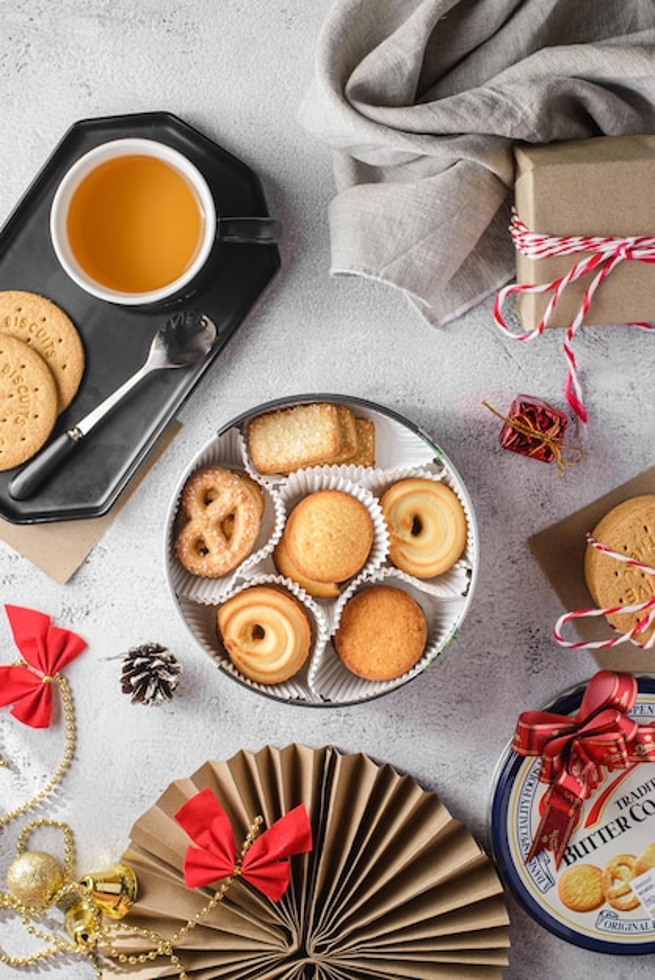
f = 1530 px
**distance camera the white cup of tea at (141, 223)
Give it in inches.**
Maybe 32.4 in.

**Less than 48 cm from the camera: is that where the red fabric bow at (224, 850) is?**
no

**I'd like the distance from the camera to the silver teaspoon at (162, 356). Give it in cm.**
Somewhere near 83.6 cm.

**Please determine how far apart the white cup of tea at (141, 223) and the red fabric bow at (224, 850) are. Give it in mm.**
Approximately 343 mm.

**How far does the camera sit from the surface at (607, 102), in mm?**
It's about 792 mm away.

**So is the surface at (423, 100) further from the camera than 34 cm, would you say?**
yes

